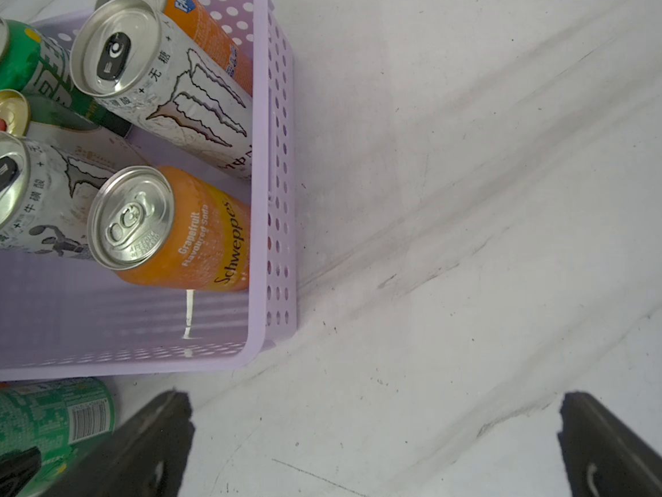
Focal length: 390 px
The forward offset of the basket seen at 257,148 from the gripper's fingertips along the approach axis is 0.161 metres.
Measured sideways from the fingers, the position of the basket seen at 257,148 is 0.075 metres left.
For the arm to point straight at the basket seen at 257,148, its up/down shift in the gripper's own frame is 0.005 metres up.
